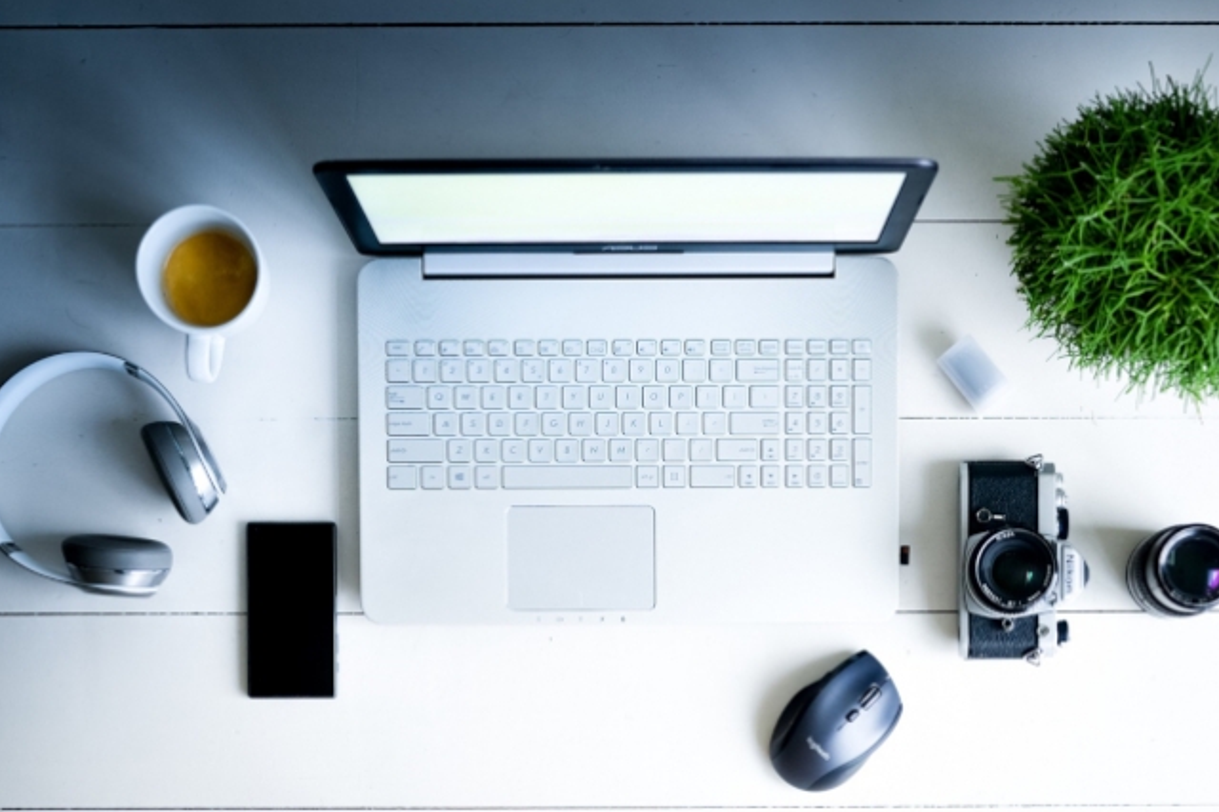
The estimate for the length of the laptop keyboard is 34.5 cm.
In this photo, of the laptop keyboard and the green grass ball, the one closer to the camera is the green grass ball.
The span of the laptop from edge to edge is 38.1 cm.
